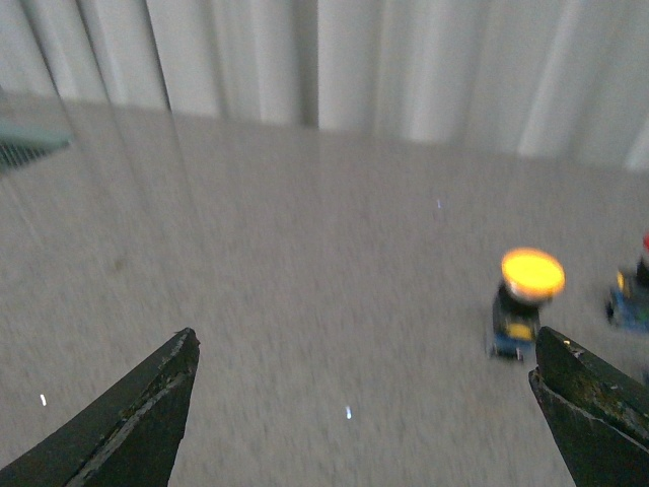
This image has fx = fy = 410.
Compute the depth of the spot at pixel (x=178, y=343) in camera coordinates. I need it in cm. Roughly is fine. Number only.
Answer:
9
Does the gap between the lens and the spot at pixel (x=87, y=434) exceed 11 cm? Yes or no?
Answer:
no
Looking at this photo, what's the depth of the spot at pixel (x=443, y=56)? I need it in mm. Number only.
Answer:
557
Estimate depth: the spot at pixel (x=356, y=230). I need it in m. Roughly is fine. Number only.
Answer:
0.43
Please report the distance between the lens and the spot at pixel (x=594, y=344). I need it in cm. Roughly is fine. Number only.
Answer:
30
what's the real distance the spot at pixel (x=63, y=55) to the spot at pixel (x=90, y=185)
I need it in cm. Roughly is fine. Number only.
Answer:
36
